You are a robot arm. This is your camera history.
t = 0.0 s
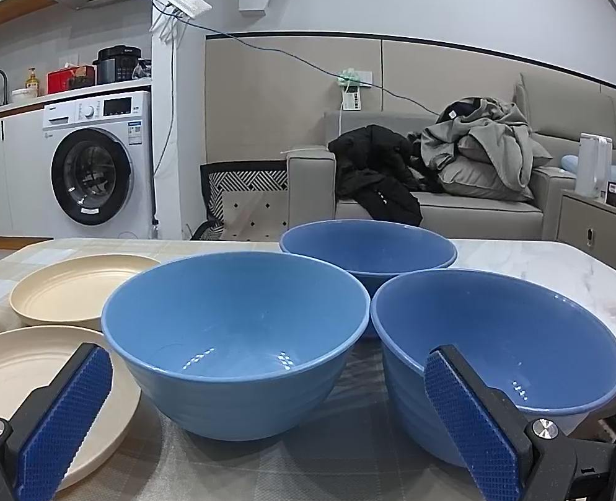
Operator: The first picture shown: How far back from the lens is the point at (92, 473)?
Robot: 19 centimetres.
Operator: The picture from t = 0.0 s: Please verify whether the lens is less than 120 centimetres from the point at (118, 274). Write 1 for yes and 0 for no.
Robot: 1
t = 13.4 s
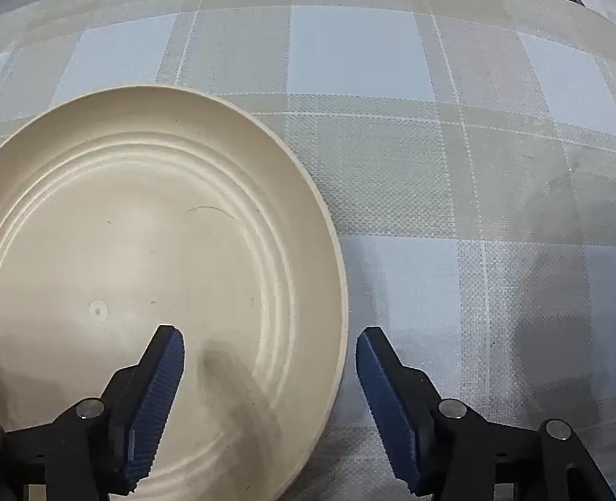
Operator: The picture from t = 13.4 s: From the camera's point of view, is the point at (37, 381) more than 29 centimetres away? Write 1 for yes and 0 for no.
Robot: 0
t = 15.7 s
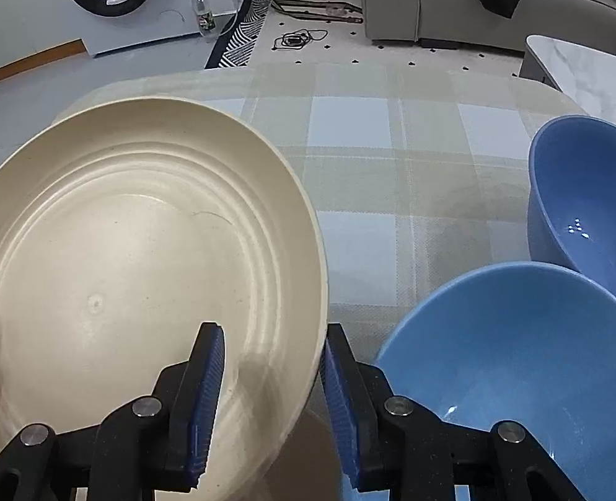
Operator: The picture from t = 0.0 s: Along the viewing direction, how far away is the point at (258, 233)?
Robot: 245 centimetres.
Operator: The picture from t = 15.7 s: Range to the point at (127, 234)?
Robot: 17 centimetres.
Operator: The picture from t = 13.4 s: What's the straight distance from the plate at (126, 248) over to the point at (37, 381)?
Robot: 8 centimetres.
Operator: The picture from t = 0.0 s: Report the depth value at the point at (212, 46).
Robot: 213 centimetres.
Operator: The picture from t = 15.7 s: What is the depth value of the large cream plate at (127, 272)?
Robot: 16 centimetres.
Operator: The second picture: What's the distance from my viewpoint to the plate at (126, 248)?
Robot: 16 centimetres.
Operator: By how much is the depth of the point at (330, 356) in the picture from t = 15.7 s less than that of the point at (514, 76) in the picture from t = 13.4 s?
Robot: 9 centimetres.
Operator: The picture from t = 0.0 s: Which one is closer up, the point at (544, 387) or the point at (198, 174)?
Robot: The point at (544, 387).
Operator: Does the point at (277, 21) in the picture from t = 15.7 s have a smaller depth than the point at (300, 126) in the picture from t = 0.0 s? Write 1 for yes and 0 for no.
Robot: 1
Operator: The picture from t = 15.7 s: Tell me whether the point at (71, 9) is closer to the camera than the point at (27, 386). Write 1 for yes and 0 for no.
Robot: 0
